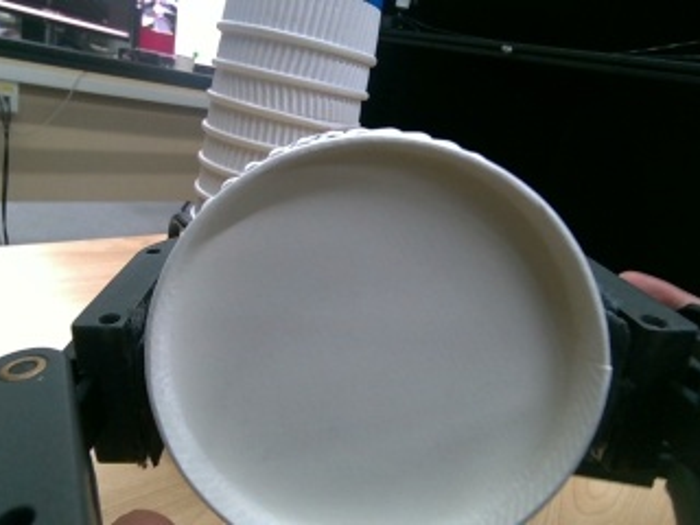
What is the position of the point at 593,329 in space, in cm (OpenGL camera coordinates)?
(3.8, -1.1, -7.9)

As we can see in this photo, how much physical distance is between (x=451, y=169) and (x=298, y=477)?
5.6 centimetres

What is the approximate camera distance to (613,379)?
81mm

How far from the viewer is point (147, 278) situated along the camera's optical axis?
0.285ft

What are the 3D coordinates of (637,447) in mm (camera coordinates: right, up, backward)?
(48, -31, -83)

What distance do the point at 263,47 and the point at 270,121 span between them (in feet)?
0.10

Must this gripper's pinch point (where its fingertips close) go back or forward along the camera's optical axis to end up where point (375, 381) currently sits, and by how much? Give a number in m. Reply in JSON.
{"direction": "back", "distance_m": 0.034}

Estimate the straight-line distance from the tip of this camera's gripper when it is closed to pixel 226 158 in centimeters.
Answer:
13.5

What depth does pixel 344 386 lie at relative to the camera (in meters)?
0.08

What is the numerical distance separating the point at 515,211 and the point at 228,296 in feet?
0.16

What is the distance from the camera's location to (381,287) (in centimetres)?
8.0

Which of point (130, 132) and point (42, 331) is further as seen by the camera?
point (130, 132)

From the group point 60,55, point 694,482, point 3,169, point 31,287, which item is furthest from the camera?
point 3,169

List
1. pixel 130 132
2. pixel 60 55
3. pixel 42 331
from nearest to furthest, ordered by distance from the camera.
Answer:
pixel 42 331 → pixel 60 55 → pixel 130 132

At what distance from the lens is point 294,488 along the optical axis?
7.7cm

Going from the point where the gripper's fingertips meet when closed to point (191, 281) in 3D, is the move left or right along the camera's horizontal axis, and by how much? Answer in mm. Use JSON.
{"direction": "left", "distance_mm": 26}

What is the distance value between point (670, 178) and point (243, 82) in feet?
3.05

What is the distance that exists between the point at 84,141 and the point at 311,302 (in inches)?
63.43

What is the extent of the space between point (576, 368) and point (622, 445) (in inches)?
0.64

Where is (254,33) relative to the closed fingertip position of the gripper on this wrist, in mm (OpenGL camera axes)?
(-40, 105, -85)

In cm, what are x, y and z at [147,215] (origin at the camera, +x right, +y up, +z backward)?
(-74.6, 17.3, -168.6)

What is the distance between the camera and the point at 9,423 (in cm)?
5.5

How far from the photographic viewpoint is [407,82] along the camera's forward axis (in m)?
1.34

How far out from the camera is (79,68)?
99.3 cm

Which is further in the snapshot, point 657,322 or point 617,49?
point 617,49

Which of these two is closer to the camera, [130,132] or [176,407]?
[176,407]

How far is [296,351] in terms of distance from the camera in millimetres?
79
